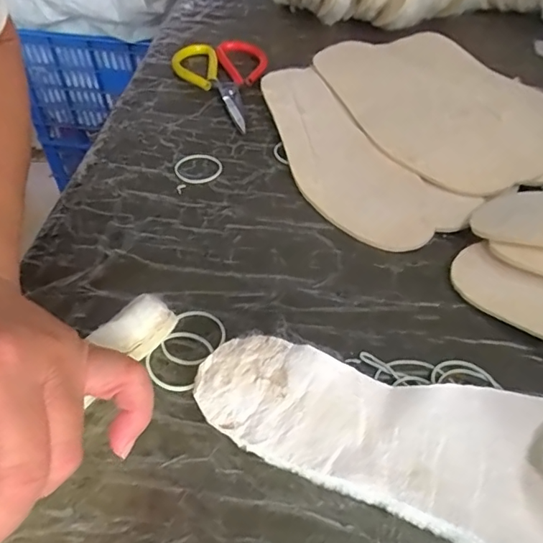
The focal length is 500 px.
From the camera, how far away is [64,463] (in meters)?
0.188

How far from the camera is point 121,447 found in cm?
21.0

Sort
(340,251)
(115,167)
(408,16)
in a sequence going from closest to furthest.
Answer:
(340,251) → (115,167) → (408,16)

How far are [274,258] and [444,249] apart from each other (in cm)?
13.2

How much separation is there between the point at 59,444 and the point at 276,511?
0.119 m

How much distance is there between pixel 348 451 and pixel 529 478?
0.091 meters

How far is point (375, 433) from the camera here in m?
0.268

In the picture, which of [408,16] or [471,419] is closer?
[471,419]

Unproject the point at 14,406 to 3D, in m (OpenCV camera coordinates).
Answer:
(-0.091, 0.047, 0.177)

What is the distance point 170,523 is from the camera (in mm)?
248

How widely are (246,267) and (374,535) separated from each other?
7.55 inches

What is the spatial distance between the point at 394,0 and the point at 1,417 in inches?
23.82

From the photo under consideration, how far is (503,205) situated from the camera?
1.294 feet

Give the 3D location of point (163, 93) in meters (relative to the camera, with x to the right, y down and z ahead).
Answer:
(-0.118, -0.193, 0.546)

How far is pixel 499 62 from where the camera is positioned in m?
0.562

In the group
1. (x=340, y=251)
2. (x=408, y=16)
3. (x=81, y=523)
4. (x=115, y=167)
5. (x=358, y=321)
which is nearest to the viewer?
(x=81, y=523)

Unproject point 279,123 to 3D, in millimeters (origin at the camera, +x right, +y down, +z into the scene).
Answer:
(7, -143, 484)

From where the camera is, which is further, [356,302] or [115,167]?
[115,167]

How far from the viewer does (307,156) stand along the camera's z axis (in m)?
0.444

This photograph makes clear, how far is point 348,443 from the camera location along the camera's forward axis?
0.263 meters

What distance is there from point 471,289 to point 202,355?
0.191m

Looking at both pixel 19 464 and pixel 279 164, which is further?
pixel 279 164

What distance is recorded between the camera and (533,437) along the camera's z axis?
264 millimetres
